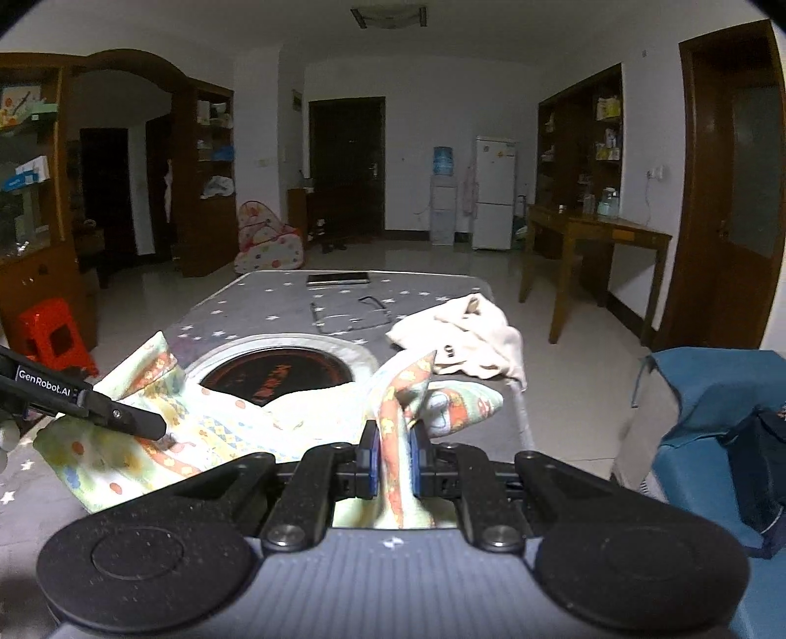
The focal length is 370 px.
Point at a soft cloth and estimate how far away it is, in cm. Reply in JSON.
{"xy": [473, 335], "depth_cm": 56.5}
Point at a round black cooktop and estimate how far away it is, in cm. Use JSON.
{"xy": [260, 376], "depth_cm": 53.1}
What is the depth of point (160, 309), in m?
2.688
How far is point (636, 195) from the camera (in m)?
2.089
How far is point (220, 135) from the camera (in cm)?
337.5
